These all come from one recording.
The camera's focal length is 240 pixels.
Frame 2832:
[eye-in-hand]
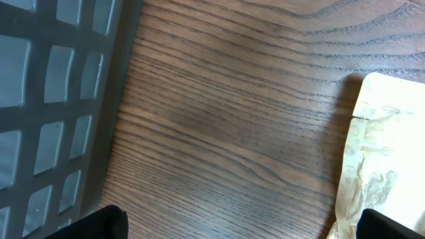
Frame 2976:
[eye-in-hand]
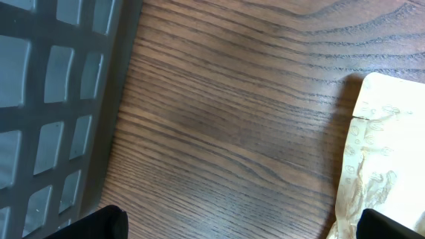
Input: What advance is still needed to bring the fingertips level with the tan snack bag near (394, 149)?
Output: 39 mm.
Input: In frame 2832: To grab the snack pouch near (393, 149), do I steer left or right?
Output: Right.
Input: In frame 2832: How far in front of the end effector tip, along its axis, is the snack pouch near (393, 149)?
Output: 39 mm.
